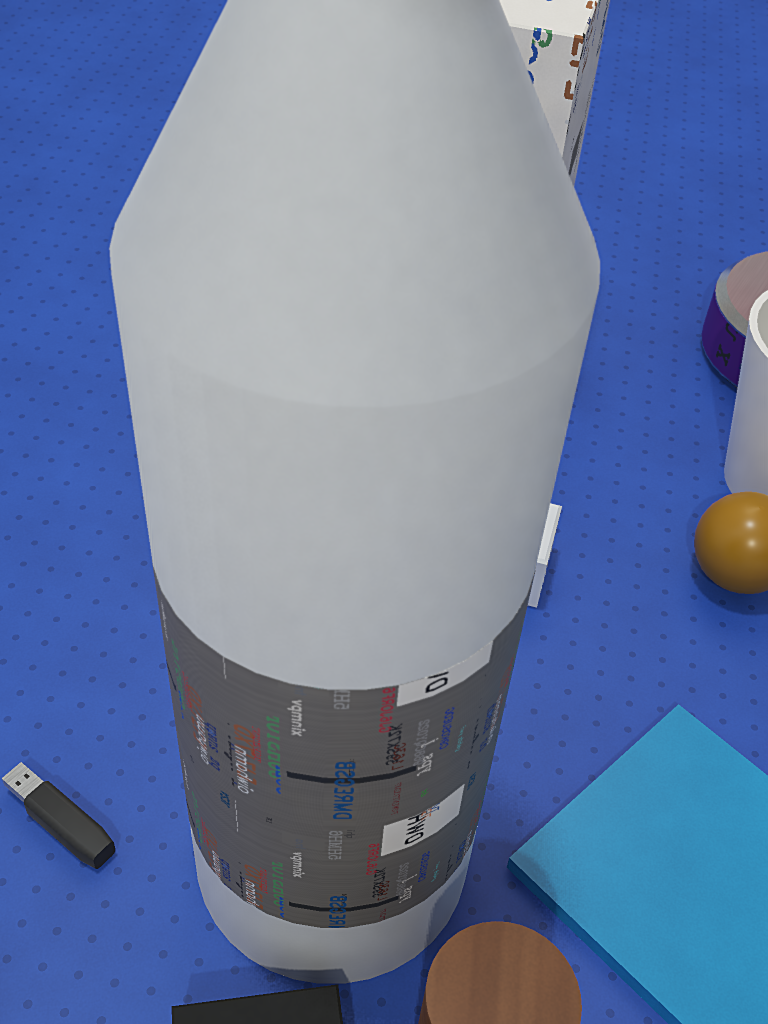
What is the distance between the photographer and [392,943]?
341 millimetres

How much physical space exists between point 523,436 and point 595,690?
0.246 metres

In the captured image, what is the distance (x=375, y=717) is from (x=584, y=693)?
0.197 metres

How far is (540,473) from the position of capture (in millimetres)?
220

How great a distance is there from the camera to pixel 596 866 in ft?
1.233

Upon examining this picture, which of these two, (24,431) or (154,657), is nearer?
(154,657)

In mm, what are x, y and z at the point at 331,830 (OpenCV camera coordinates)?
(-13, 77, 283)

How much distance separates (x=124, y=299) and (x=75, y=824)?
22.8cm

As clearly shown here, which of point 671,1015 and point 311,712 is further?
point 671,1015

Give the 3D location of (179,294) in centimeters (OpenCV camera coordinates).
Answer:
(-3.2, -3.5, 18.7)

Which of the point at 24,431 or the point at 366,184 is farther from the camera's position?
the point at 24,431

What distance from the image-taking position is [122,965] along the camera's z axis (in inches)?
13.91

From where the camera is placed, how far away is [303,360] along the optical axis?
181mm

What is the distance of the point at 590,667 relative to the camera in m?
0.437

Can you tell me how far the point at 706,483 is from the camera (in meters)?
0.507

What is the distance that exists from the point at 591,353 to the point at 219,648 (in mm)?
363

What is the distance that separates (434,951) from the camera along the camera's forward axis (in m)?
0.361
